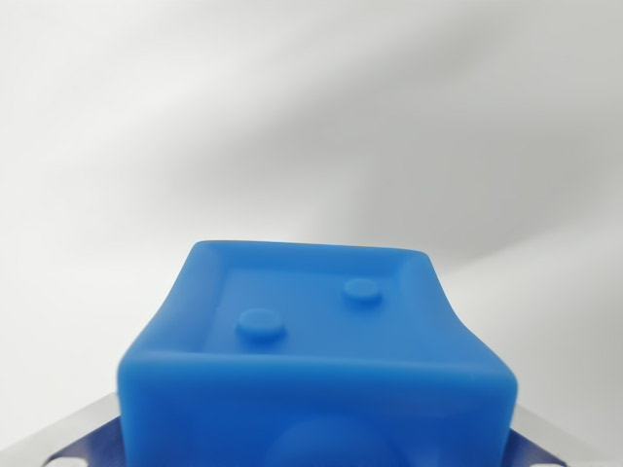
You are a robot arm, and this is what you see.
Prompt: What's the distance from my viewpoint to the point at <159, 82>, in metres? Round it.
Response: 0.18 m.

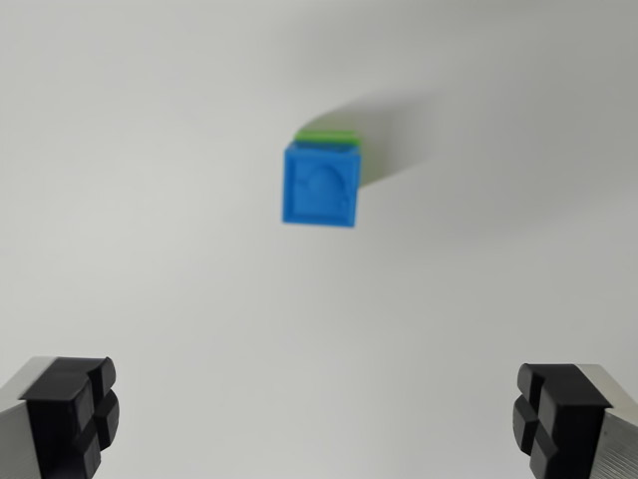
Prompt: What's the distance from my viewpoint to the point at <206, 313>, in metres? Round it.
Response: 0.50 m.

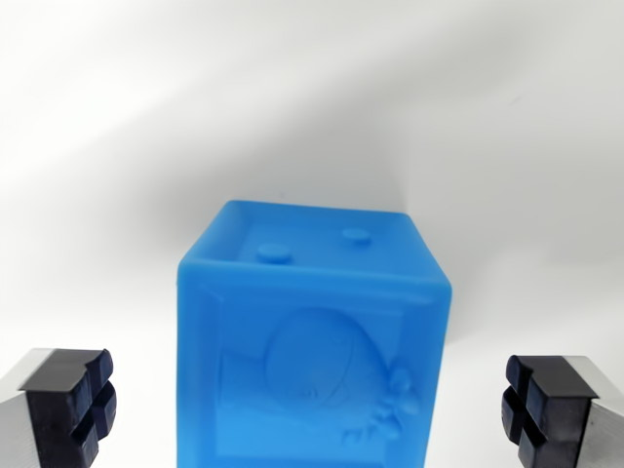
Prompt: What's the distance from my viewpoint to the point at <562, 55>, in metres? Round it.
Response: 0.13 m.

